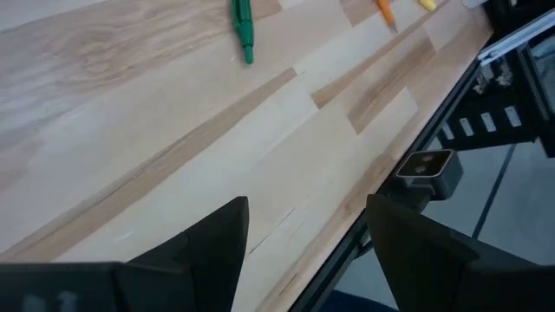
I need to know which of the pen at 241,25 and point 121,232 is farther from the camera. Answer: the pen at 241,25
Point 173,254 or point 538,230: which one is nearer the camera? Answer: point 173,254
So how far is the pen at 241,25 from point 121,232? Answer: 16 centimetres
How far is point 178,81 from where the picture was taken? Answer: 18 centimetres
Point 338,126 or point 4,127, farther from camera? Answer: point 338,126
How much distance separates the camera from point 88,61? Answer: 16 centimetres
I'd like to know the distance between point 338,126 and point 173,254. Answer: 22 centimetres
